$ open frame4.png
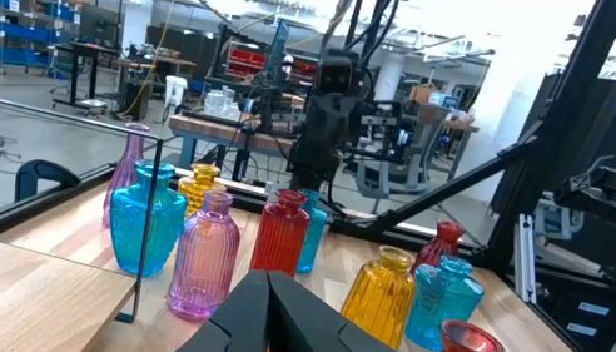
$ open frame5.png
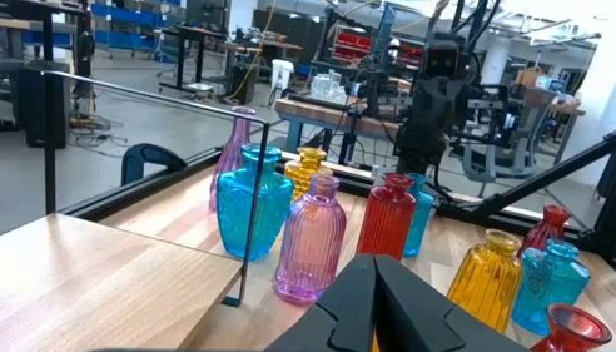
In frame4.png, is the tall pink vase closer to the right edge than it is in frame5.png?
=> no
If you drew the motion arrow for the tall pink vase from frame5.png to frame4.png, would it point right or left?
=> left
